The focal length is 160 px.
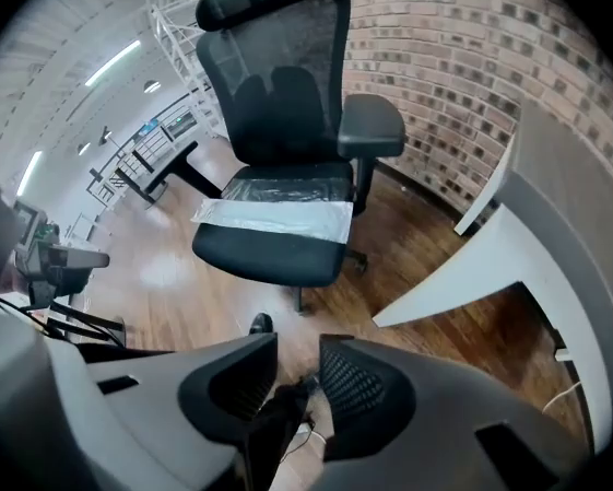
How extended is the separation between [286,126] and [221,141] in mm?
2691

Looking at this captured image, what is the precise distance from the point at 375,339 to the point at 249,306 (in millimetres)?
640

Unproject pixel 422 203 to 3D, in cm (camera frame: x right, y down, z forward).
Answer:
(72.4, -26.4, 90.2)

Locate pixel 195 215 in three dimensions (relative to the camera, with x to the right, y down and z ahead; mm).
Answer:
(-395, -109, 508)

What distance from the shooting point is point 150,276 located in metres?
1.102

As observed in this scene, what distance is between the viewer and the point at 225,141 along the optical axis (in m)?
2.287

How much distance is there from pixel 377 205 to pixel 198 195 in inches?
66.63

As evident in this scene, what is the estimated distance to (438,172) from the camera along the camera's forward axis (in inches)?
28.32

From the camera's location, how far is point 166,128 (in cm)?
278.3

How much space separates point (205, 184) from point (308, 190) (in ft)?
1.292

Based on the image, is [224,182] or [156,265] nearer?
[156,265]

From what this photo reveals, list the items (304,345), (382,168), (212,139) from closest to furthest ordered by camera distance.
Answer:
(304,345), (382,168), (212,139)

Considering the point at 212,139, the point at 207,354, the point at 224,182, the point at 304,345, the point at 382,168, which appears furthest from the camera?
the point at 212,139

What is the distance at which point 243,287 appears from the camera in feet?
2.855

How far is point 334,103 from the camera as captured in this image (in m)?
0.383

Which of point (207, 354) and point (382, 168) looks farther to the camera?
point (382, 168)

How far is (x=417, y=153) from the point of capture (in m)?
0.760

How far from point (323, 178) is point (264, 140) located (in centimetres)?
28.1

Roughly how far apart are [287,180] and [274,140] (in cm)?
18.0

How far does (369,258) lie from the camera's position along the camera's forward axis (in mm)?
810

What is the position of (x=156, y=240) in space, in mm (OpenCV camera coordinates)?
(-1554, -74, 1328)

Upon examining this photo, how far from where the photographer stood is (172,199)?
1652 mm

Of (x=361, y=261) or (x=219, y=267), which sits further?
(x=361, y=261)
